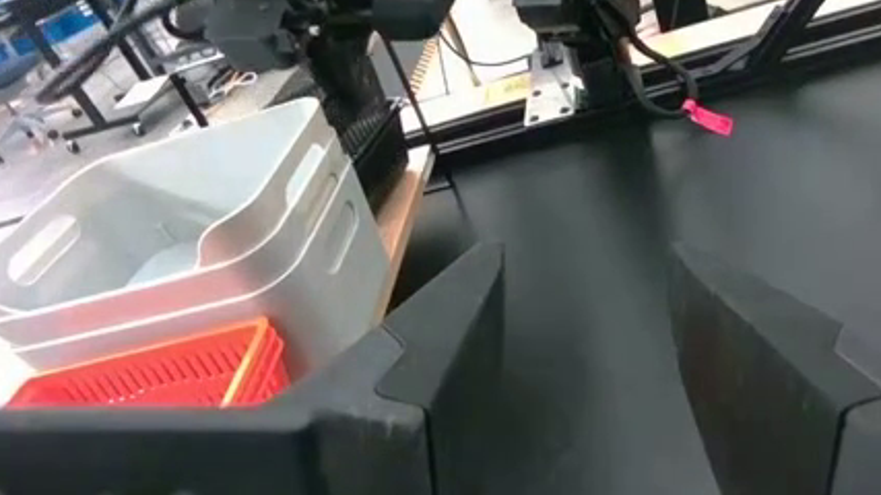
the orange basket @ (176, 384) position wrt fingertips - left by 19.7 cm, then down by 18.0 cm, then forward by 19.1 cm
